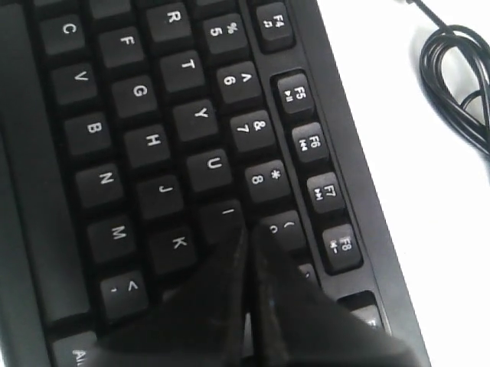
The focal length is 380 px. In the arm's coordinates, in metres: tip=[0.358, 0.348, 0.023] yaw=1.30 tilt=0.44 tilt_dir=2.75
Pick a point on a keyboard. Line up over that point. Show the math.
Keyboard: pixel (165, 124)
Spot straight below the gripper: (246, 267)
Gap right in the image ≈ -0.030 m
Gap up in the image ≈ 0.051 m
Image right, in the arm's axes = (cos(yaw), sin(yaw)) = (cos(1.30), sin(1.30)) = (0.267, 0.964)
Image up, in the arm's axes = (-sin(yaw), cos(yaw)) = (-0.964, 0.267)
Move = gap right × image right + gap up × image up = -0.030 × (0.267, 0.964) + 0.051 × (-0.964, 0.267) = (-0.057, -0.015) m
Goal = tip + move = (0.358, 0.348) + (-0.057, -0.015) = (0.301, 0.333) m
Distance to move = √((-0.057)² + (-0.015)²) = 0.059 m
Lined up already (within 0.02 m)? 0.059 ≥ 0.02, so no
